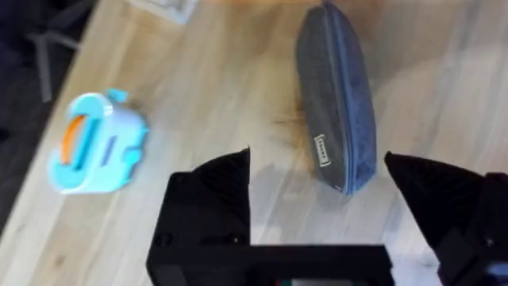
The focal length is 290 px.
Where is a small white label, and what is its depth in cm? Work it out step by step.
Pixel: (325, 162)
Edges: (319, 135), (325, 165)
Size in pixels = √((325 - 319)² + (165 - 135)²) = 31 px
Actual size ≈ 3.7 cm
Distance from the camera = focal length × actual size / size in pixels = 290 × 3.7 / 31 = 34.6 cm
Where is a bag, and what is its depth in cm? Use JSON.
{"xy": [336, 90], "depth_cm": 31.2}
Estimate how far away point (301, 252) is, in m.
0.094
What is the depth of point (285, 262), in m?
0.091
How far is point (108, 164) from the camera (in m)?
0.388
